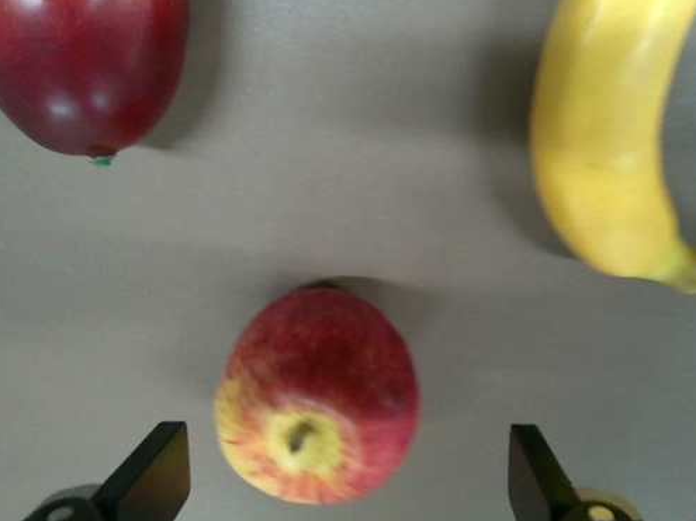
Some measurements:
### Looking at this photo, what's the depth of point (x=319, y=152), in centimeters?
about 20.7 centimeters

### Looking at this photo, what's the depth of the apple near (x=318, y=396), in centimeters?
about 17.0 centimeters

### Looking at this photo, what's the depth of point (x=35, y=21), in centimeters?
about 14.5 centimeters

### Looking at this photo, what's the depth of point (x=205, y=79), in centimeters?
about 20.1 centimeters

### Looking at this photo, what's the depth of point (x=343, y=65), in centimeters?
about 19.4 centimeters

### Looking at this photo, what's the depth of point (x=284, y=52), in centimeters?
about 19.4 centimeters

